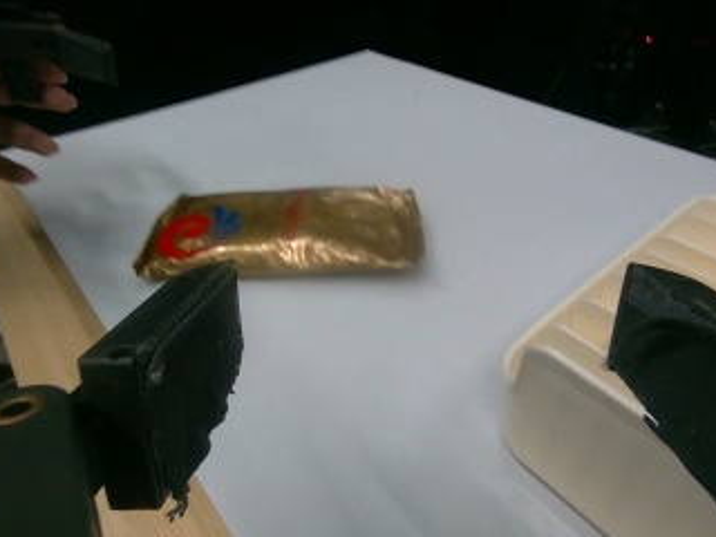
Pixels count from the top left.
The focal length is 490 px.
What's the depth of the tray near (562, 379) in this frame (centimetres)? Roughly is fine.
16 centimetres.
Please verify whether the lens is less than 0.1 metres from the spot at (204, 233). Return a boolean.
False
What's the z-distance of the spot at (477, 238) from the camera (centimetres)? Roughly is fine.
Approximately 36 centimetres.
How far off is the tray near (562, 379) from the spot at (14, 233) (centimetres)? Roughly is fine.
About 45 centimetres, straight-line.
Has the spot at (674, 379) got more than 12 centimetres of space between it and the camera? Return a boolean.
False
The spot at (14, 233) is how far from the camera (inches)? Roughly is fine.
I'd say 17 inches.
